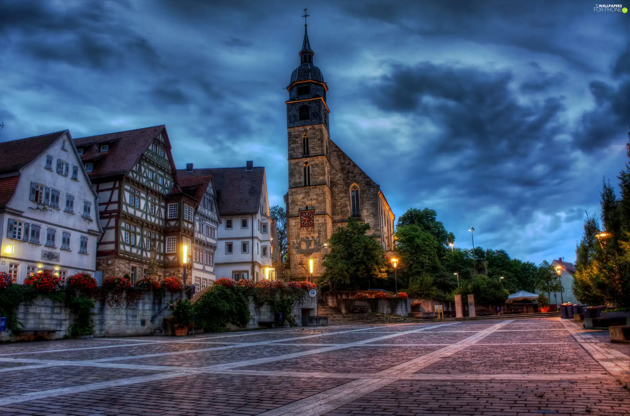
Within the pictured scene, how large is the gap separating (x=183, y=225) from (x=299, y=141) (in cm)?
2890

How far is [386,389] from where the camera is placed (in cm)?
707

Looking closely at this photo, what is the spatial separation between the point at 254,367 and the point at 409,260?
53290mm

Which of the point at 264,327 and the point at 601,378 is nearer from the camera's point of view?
the point at 601,378

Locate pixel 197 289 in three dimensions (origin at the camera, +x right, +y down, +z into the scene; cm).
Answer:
(-956, 666, 4328)

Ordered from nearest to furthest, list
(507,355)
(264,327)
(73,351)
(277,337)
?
(507,355) < (73,351) < (277,337) < (264,327)

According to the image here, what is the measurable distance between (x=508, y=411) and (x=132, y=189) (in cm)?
3534

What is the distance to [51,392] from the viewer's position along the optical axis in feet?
23.8

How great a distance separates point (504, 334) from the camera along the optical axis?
1880 centimetres

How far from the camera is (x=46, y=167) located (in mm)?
31031

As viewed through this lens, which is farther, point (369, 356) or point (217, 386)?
point (369, 356)

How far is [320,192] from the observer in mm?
65188

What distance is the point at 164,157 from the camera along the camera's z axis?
42.3m

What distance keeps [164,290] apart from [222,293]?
2807 millimetres

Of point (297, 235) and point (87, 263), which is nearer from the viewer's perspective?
point (87, 263)

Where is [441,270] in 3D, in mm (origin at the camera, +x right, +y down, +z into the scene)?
(15055, 7440, 63031)

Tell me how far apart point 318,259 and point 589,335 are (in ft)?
157

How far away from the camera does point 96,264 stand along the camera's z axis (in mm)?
35219

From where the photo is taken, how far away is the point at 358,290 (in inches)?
1759

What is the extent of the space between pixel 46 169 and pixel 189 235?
13.4 meters

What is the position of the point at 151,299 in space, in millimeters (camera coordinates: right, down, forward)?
(-7716, 4303, 25047)

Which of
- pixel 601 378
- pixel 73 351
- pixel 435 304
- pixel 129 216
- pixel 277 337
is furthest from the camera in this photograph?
pixel 435 304

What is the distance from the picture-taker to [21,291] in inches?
748
